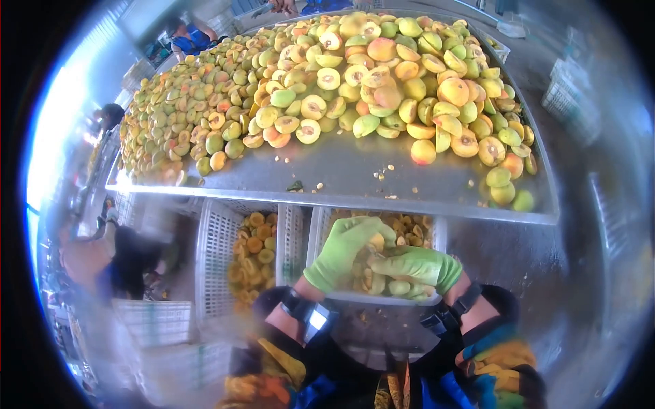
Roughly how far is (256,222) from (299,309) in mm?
620

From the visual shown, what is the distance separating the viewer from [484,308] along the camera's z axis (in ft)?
0.79

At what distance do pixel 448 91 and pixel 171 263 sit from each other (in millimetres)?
1377

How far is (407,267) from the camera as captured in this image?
271 mm

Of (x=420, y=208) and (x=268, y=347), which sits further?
(x=420, y=208)

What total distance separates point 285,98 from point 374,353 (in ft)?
2.77

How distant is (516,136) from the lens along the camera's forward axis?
1.196 feet

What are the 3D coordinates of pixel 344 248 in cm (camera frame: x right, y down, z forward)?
(-0.4, 5.1, 28.1)

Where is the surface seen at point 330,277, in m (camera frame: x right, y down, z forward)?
(-0.024, 0.093, 0.287)

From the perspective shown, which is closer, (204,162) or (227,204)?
(204,162)

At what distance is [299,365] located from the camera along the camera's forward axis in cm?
24.1

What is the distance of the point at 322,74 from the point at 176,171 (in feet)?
1.83

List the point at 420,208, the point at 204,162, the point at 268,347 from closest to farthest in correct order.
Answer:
1. the point at 268,347
2. the point at 420,208
3. the point at 204,162

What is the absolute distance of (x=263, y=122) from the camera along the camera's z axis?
0.44m

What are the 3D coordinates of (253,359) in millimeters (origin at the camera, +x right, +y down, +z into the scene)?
(-135, 214, 223)

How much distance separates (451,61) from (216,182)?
68.9cm

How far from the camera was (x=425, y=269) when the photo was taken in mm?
269

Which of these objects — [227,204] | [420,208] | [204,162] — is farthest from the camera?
[227,204]

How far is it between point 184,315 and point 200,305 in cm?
41.2

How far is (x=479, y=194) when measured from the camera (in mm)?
396

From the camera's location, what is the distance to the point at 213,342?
516mm

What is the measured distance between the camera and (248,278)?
0.69 meters
